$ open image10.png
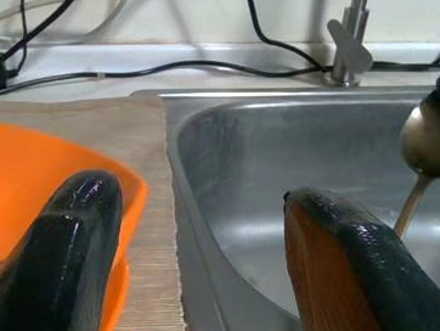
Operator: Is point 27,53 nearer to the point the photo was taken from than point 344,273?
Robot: Nope.
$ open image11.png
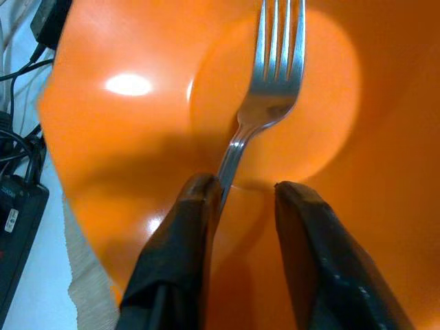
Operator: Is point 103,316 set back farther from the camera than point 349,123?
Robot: Yep.
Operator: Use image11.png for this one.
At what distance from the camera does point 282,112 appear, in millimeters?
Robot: 132 millimetres.
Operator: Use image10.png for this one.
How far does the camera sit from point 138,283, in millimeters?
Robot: 262 millimetres.
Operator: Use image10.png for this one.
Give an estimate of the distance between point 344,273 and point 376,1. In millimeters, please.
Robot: 644 millimetres.
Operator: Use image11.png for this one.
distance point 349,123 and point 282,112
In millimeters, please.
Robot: 30 millimetres.
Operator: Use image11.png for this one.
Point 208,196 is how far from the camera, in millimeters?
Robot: 80 millimetres.
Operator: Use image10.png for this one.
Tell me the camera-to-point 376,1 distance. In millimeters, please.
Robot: 652 millimetres.
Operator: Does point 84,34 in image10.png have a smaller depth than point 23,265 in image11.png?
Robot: Nope.
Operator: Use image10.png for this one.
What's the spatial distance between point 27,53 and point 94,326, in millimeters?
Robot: 555 millimetres.
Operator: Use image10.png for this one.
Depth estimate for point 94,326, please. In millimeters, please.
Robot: 77 millimetres.
